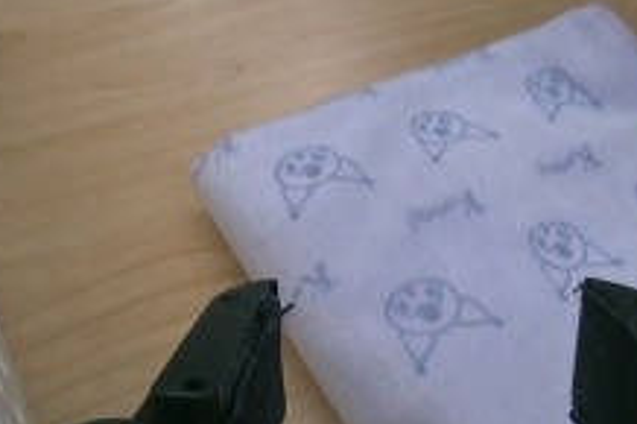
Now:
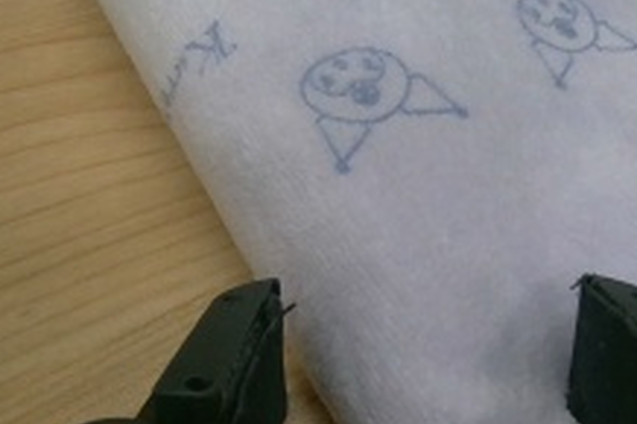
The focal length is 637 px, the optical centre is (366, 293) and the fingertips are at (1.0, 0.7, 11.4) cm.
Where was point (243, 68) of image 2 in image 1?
[345, 297]
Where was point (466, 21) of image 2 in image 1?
[493, 252]
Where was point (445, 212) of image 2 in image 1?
[493, 393]
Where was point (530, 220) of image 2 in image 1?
[548, 397]
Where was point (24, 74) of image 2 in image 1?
[162, 282]
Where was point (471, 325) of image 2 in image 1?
out of view
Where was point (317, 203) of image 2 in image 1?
[405, 396]
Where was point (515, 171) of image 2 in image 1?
[538, 361]
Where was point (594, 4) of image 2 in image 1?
[582, 229]
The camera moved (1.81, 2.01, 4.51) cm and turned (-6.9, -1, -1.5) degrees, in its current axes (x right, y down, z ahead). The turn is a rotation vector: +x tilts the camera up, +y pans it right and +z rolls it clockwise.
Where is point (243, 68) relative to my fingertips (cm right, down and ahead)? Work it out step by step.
Same point in image 1: (345, 297)
Lens distortion: small
With the camera's turn undone = (345, 297) rotated by (6.9, 1, 1.5) degrees = (357, 220)
Shift in y = 220 - 68 = 152 px
Pixels from centre = 220 - 293 = -73 px
Depth = (focal length * move down - pixels from centre * move ahead) / shift = (637 * 2.01 - (-73) * 4.51) / 152 = (1280.37 - (-329.23)) / 152 = 1609.6 / 152 = 10.6 cm
Right of the camera = (x - centre x) * depth / focal length = (243 - 366) * 10.6 / 637 = -2.0 cm
Down from the camera = (y - centre y) * depth / focal length = (68 - 293) * 10.6 / 637 = -3.7 cm
From the fingertips = (right, down, depth) - fingertips = (-2.0, -3.7, 10.6) - (1.0, 0.7, 11.4) = (-3.0, -4.4, -0.8) cm
Would the fingertips close on that exact spot? no
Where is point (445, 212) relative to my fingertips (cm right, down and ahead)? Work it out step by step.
Same point in image 1: (493, 393)
Lens distortion: small
With the camera's turn undone = (493, 393) rotated by (6.9, 1, 1.5) degrees = (501, 319)
Shift in y = 319 - 212 = 107 px
Pixels from centre = 319 - 293 = 26 px
Depth = (focal length * move down - pixels from centre * move ahead) / shift = (637 * 2.01 - 26 * 4.51) / 107 = (1280.37 - 117.26) / 107 = 1163.11 / 107 = 10.9 cm
Right of the camera = (x - centre x) * depth / focal length = (445 - 366) * 10.9 / 637 = 1.4 cm
Down from the camera = (y - centre y) * depth / focal length = (212 - 293) * 10.9 / 637 = -1.4 cm
From the fingertips = (right, down, depth) - fingertips = (1.4, -1.4, 10.9) - (1.0, 0.7, 11.4) = (0.4, -2.1, -0.5) cm
Would the fingertips close on that exact spot? no
